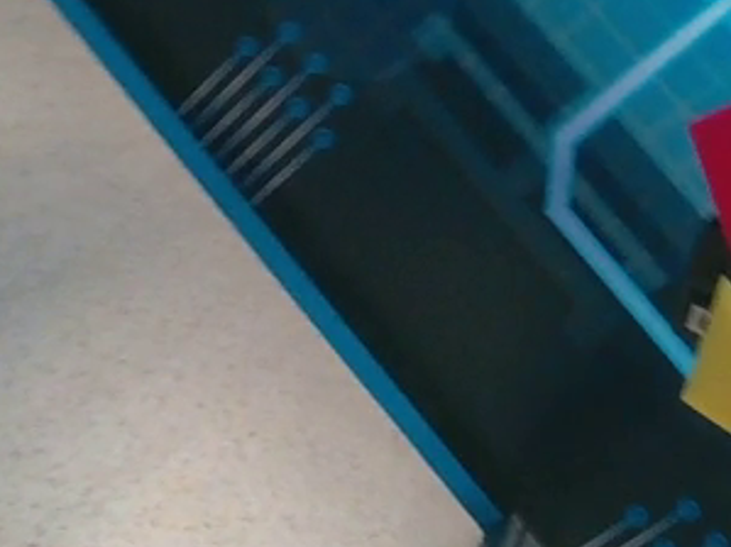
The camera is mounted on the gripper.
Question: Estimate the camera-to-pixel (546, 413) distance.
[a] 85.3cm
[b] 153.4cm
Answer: a

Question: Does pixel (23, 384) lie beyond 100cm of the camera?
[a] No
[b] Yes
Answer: a

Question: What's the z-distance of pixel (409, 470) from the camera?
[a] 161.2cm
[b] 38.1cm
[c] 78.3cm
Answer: c

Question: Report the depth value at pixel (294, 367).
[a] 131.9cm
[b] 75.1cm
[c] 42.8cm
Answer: b

